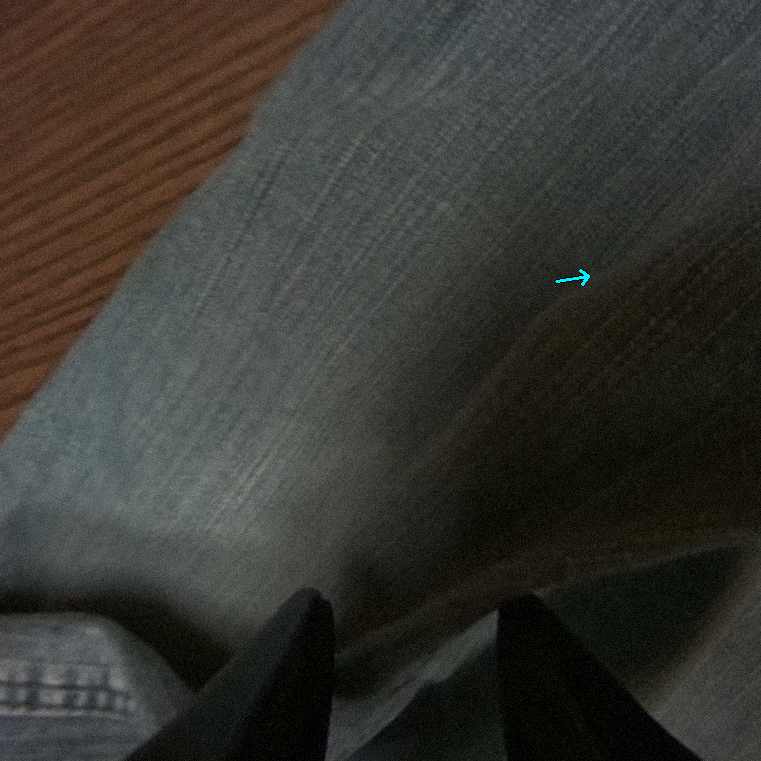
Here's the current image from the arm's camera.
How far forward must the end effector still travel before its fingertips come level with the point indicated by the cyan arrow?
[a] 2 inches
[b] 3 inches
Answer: a
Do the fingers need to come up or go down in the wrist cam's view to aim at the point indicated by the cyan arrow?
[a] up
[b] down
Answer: a
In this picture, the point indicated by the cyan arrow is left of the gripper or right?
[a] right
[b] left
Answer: a
